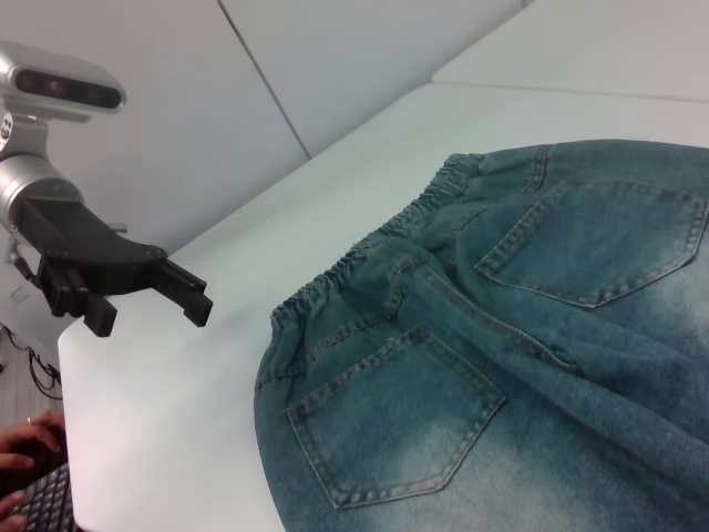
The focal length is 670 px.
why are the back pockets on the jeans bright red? They aren't red, they're blue denim like the rest of the jeans.
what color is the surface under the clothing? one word White
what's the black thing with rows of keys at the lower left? It's a keyboard, with someone's hands by it.
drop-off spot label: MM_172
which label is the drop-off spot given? MM_172
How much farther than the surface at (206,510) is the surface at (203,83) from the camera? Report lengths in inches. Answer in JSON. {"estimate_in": 17.4}
